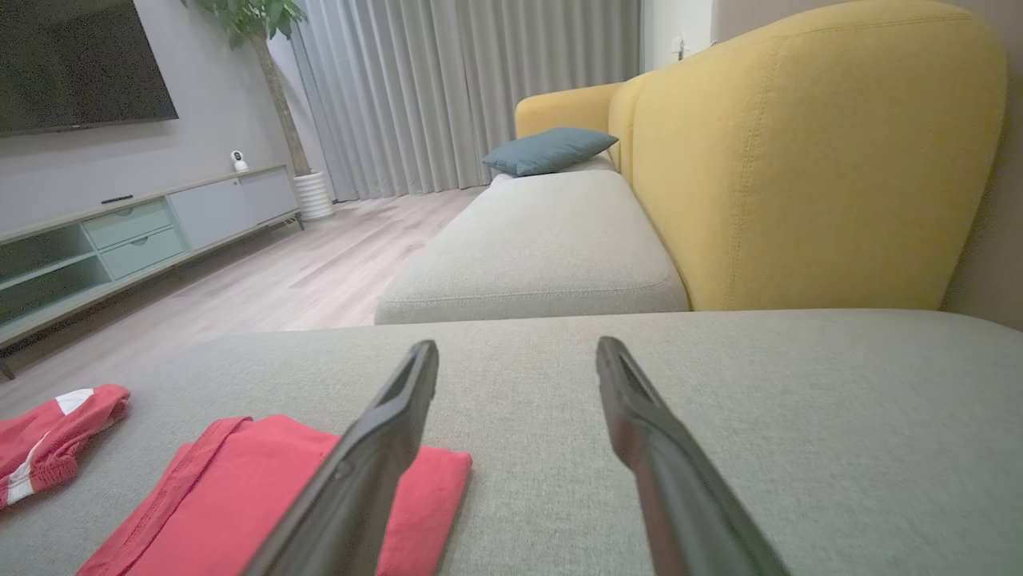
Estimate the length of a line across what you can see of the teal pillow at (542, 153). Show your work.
Real span ≈ 50.4 cm
Edges: (495, 167), (606, 134)
Span in the image = √((606 − 495)² + (167 − 134)²) = 116 px
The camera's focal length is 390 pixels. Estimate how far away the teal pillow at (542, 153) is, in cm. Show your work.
Depth = focal length × real span ÷ span in the image = 390 × 50.4 ÷ 116 = 169.4 cm
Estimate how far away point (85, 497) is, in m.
0.314
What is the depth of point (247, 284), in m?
2.027
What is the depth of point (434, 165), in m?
3.782
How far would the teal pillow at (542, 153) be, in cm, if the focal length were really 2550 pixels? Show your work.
Depth = focal length × real span ÷ span in the image = 2550 × 50.4 ÷ 116 = 1107.9 cm
